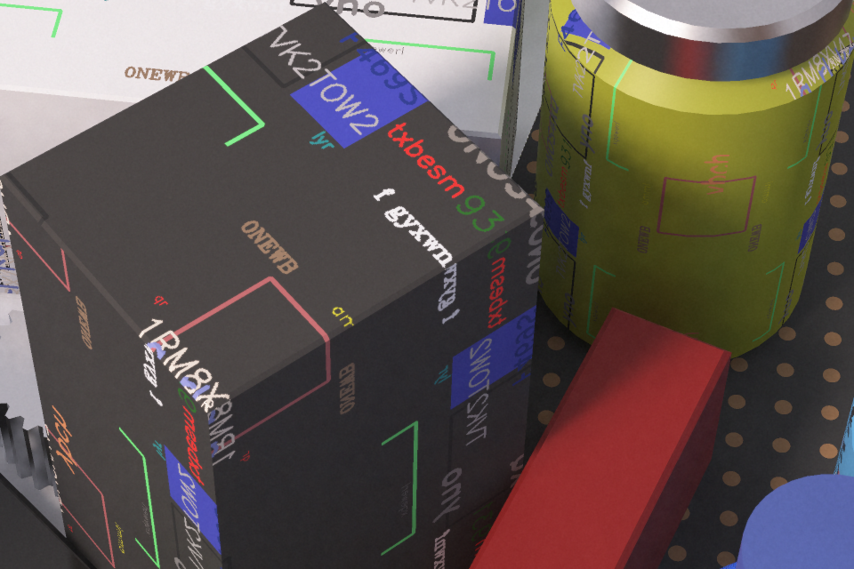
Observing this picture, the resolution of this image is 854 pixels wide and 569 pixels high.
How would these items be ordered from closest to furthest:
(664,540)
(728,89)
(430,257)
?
(430,257)
(728,89)
(664,540)

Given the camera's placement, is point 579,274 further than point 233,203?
Yes

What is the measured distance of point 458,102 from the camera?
0.512 metres

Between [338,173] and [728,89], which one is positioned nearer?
[338,173]

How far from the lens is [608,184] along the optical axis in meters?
0.513

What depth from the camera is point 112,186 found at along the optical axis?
431mm

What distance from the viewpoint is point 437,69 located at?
0.518 m

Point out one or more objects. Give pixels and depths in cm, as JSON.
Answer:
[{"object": "box", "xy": [278, 317], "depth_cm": 41.4}]

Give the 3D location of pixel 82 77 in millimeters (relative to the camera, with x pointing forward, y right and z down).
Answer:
(515, -73, -44)

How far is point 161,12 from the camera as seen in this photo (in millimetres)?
527

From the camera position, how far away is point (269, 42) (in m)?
0.454

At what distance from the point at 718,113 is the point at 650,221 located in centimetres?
3.8

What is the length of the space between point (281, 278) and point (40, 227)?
0.045 meters

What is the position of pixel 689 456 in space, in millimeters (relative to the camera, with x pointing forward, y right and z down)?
(510, 55, 36)

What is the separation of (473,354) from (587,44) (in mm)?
81

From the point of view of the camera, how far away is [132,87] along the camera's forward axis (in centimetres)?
51.3

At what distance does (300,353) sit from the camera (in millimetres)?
410

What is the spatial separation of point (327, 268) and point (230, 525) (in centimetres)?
5.1
